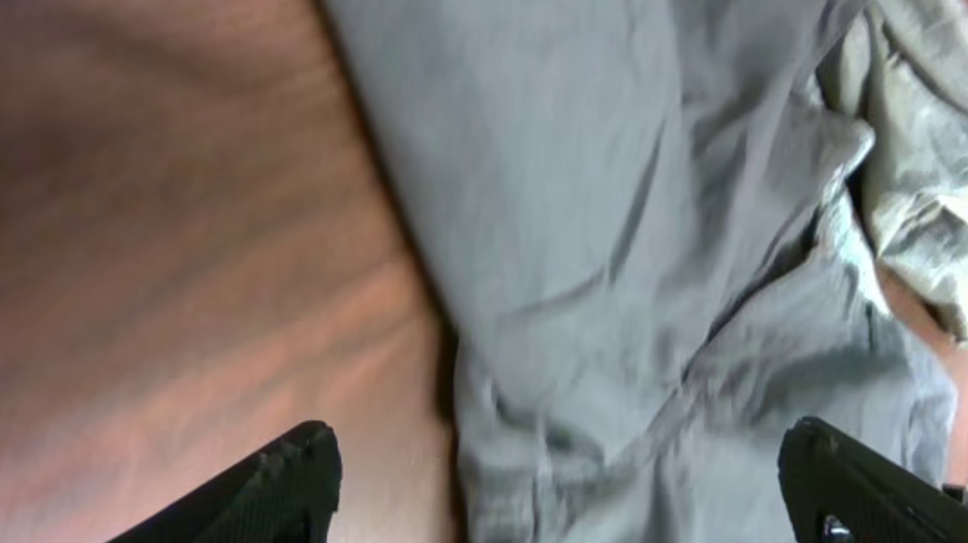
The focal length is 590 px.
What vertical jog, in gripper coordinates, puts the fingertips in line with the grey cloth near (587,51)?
You'd move 0.04 meters up.
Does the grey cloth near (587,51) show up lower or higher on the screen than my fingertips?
The grey cloth near (587,51) is higher in the picture.
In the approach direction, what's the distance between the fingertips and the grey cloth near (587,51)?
0.14 meters ahead.
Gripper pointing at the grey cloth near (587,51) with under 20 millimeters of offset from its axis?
nope
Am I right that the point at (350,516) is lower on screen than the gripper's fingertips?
Yep.
